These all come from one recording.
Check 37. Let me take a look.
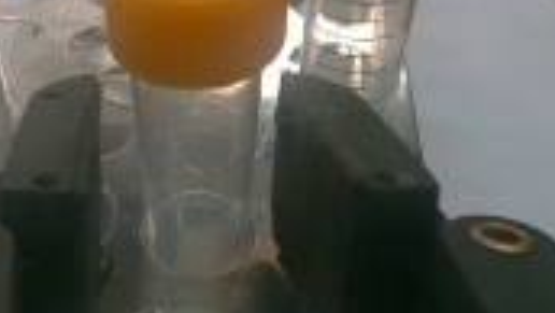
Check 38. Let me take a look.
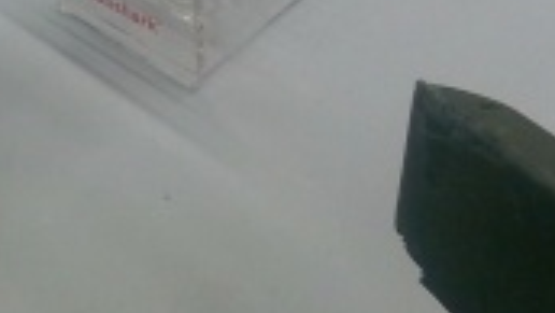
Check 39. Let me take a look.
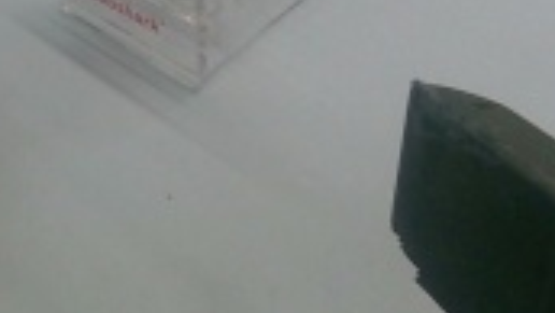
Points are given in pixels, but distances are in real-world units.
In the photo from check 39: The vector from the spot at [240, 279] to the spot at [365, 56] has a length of 4.2in.
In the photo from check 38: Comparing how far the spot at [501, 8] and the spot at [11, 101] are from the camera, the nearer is the spot at [11, 101].
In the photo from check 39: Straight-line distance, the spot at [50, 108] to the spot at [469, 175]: 7.3in.
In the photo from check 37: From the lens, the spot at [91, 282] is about 3.1in away.
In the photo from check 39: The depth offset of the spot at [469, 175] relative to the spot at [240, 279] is -4.4in.
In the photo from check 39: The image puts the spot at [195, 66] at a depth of 9.8in.
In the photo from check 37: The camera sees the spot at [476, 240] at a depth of 3.0in.
